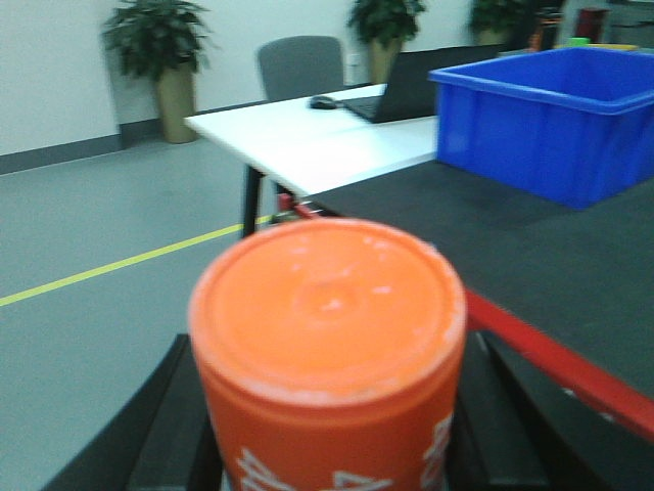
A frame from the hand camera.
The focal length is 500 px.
Measured from the camera, the blue bin near column 552, row 122 is 33.3 inches away.
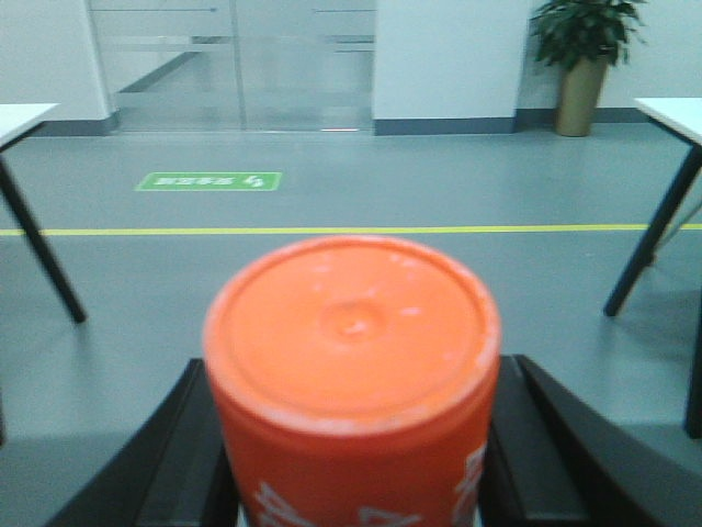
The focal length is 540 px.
Measured from the camera, the capacitor near column 351, row 329 is 3.3 inches away.
